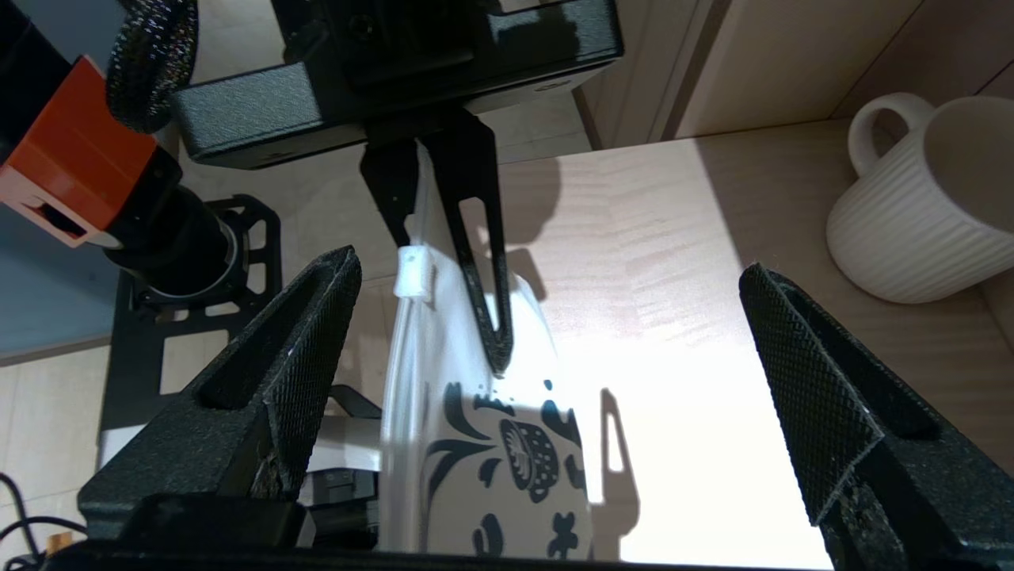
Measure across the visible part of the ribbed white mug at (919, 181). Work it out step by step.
Real size ≈ 12.6 cm
Endpoints: (919, 97), (919, 303)
Size in pixels = 303 - 97 = 206 px
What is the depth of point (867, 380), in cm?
8.3
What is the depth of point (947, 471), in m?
0.067
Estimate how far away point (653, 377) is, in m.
0.321
